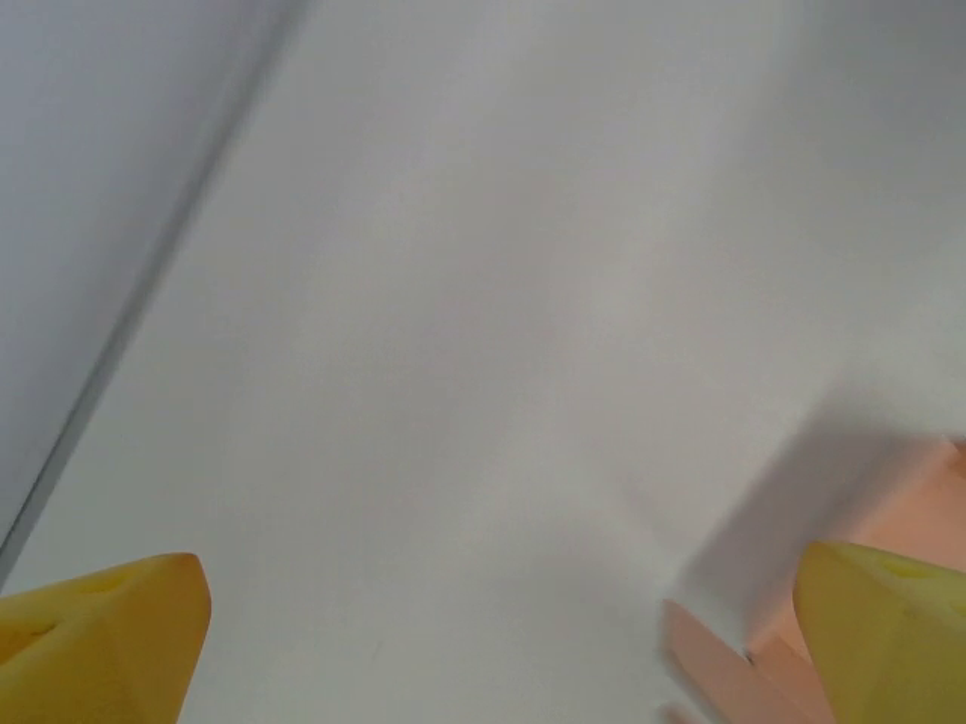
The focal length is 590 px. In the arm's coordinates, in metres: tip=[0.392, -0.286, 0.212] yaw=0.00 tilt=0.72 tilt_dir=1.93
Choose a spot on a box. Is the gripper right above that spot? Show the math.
Box: at (725, 671)
Going straight down, the gripper lands at: (615, 520)
Offset right in the picture: about 0.043 m
Offset up in the picture: about -0.062 m
Picture right, in the arm's axes = (cos(yaw), sin(yaw)) = (cos(0.00), sin(0.00)) = (1.000, 0.000)
Picture up, in the arm's axes = (-sin(yaw), cos(yaw)) = (0.000, 1.000)
Move = offset right * picture right + offset up * picture up = 0.043 * (1.000, 0.000) + (-0.062) * (0.000, 1.000) = (0.043, -0.062) m
Target = tip + move = (0.392, -0.286) + (0.043, -0.062) = (0.435, -0.348) m
Length of the move = sqrt(0.043^2 + (-0.062)^2) = 0.075 m
Lined up (within 0.02 m)? 0.075 >= 0.02, so no
